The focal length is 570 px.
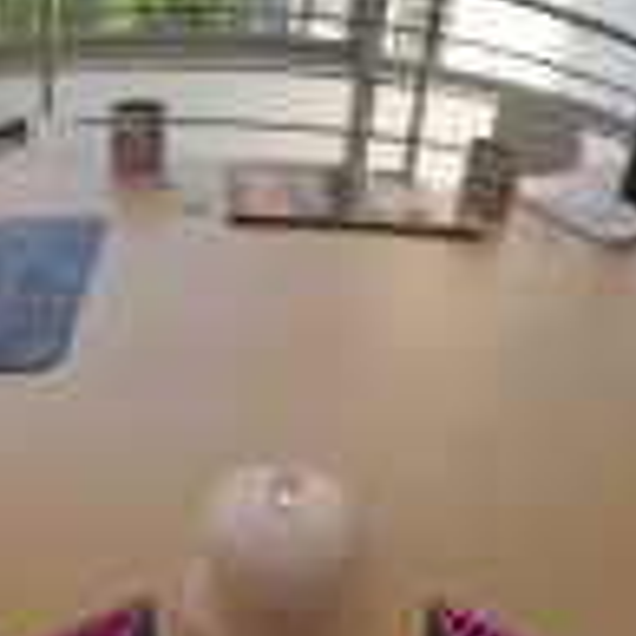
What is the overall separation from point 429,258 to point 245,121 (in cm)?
159.1

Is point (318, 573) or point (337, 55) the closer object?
point (318, 573)

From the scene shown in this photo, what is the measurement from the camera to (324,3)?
70.72 inches

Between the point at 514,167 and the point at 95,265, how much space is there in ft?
1.65

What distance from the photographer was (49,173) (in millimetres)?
662

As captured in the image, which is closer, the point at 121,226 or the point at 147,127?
the point at 121,226

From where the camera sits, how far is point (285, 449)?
31.7 cm

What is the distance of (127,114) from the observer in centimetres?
63.0

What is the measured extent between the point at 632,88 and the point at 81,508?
249.8 centimetres

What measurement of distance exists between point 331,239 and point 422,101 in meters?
1.55

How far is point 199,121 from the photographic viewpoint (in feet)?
6.35

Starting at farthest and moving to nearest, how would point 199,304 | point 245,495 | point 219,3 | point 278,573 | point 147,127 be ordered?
point 219,3 > point 147,127 > point 199,304 > point 245,495 > point 278,573

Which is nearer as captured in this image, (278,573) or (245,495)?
(278,573)

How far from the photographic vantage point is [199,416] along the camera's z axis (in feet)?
1.08

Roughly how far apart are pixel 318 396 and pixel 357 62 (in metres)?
1.82

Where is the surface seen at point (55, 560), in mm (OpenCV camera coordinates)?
(-123, 111, 232)

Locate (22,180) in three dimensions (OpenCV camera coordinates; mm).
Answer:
(-366, -186, 644)

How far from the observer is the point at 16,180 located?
642 millimetres

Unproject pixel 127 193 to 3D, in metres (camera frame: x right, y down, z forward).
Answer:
(-0.212, -0.146, 0.619)

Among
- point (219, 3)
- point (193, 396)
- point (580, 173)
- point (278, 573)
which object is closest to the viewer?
point (278, 573)

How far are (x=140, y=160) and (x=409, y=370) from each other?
1.466ft

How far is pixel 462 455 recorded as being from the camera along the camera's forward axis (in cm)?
32.9

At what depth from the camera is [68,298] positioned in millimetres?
417
